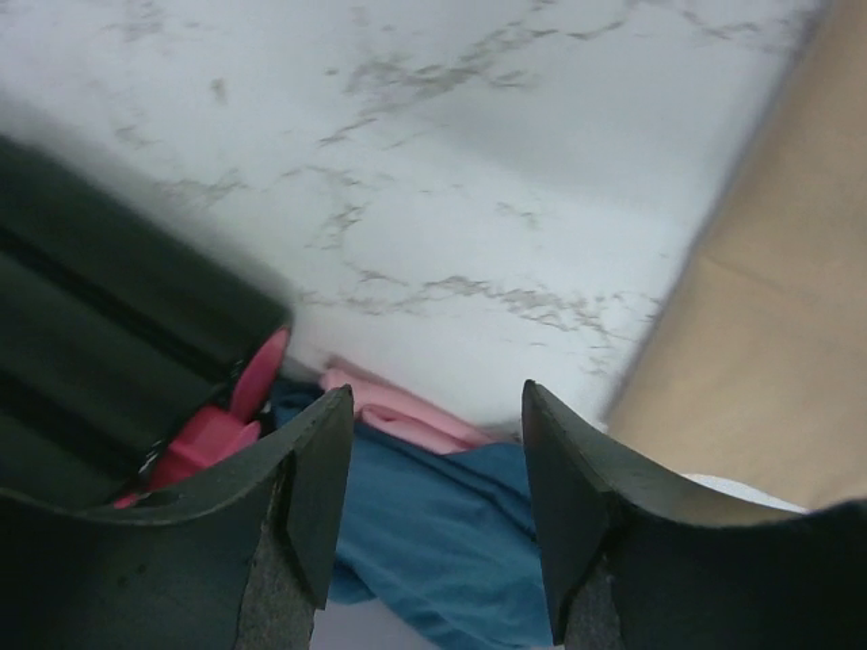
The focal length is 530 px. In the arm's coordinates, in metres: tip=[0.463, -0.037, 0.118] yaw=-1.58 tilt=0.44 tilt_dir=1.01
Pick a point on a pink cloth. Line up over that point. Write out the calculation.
Pink cloth: at (393, 412)
Spot straight below the gripper: (530, 228)
Error right in the image ≈ -0.069 m
Error up in the image ≈ -0.131 m
Image right, in the arm's axes = (cos(yaw), sin(yaw)) = (cos(-1.58), sin(-1.58)) = (-0.009, -1.000)
Image up, in the arm's axes = (-sin(yaw), cos(yaw)) = (1.000, -0.009)
Move = error right * image right + error up * image up = -0.069 * (-0.009, -1.000) + (-0.131) * (1.000, -0.009) = (-0.130, 0.070) m
New position = tip + move = (0.463, -0.037) + (-0.130, 0.070) = (0.333, 0.033) m
Length of the move = sqrt((-0.130)^2 + 0.070^2) = 0.148 m
Lined up to begin with (within 0.02 m)? 0.148 >= 0.02, so no
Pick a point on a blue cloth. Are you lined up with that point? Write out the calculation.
Blue cloth: at (438, 534)
Spot straight below the gripper: (530, 228)
Error right in the image ≈ -0.032 m
Error up in the image ≈ -0.211 m
Image right, in the arm's axes = (cos(yaw), sin(yaw)) = (cos(-1.58), sin(-1.58)) = (-0.009, -1.000)
Image up, in the arm's axes = (-sin(yaw), cos(yaw)) = (1.000, -0.009)
Move = error right * image right + error up * image up = -0.032 * (-0.009, -1.000) + (-0.211) * (1.000, -0.009) = (-0.211, 0.034) m
New position = tip + move = (0.463, -0.037) + (-0.211, 0.034) = (0.252, -0.003) m
Length of the move = sqrt((-0.211)^2 + 0.034^2) = 0.214 m
Lined up (within 0.02 m)? 0.214 >= 0.02, so no
